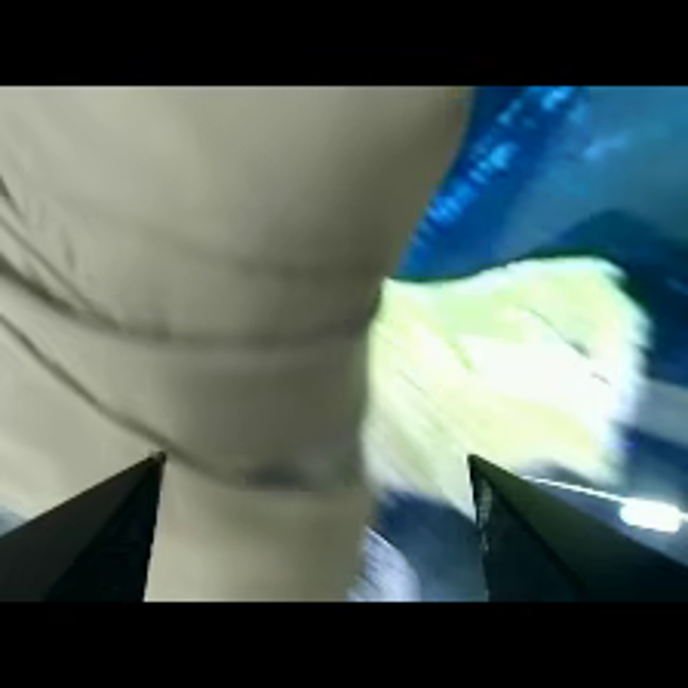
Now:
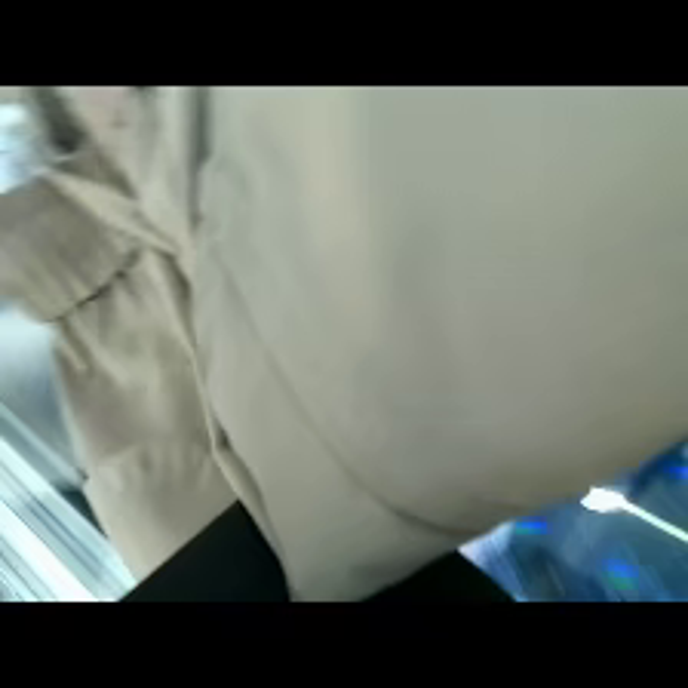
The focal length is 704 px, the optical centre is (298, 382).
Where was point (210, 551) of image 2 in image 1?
on the gripper
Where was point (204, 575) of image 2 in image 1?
on the gripper
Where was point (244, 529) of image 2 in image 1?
on the gripper
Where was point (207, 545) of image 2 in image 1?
on the gripper
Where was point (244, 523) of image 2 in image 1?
on the gripper
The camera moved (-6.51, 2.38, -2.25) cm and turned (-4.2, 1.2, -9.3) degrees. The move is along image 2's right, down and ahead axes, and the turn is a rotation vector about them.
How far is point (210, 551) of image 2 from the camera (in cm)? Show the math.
In image 1: it moves with the camera, so can't triangulate
Estimated depth ~ 11.5 cm
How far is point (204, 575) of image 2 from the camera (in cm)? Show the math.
In image 1: it moves with the camera, so can't triangulate
Estimated depth ~ 10.7 cm
